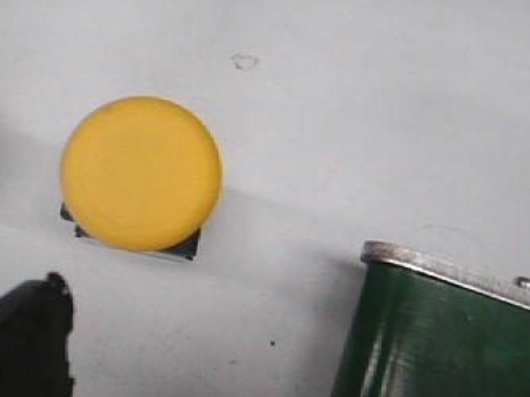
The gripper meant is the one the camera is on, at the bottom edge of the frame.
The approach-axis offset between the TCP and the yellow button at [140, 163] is 3.2 inches.
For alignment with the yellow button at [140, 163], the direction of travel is left.
